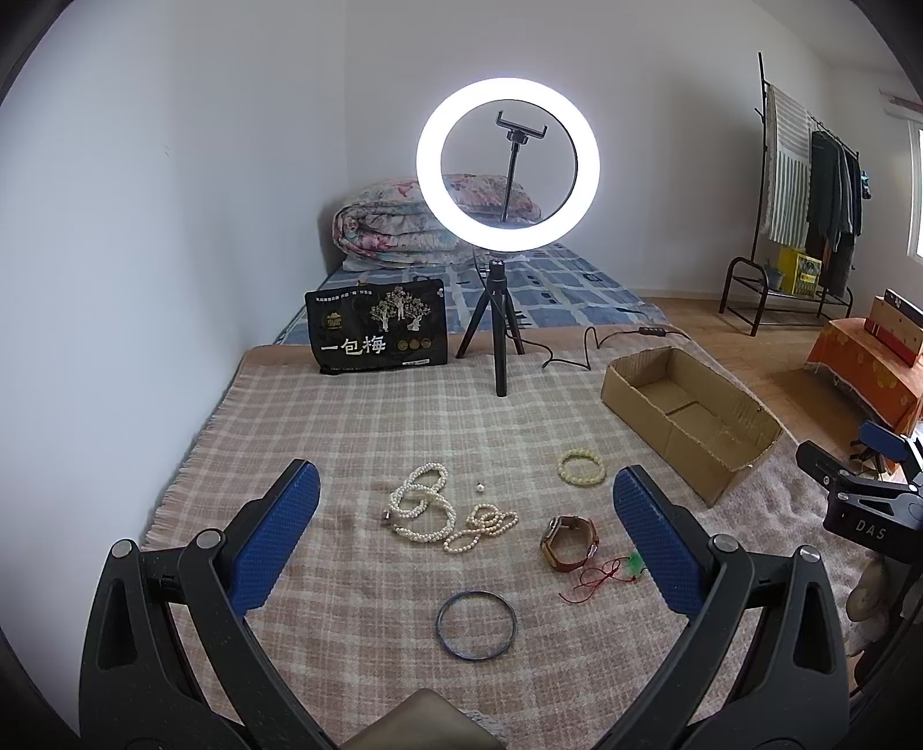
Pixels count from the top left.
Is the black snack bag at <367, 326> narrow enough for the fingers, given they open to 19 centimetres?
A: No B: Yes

B

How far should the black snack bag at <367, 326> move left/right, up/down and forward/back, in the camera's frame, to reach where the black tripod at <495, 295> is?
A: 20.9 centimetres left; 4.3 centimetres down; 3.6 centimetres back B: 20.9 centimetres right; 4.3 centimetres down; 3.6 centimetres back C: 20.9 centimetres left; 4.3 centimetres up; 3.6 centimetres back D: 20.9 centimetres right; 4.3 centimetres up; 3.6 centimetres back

D

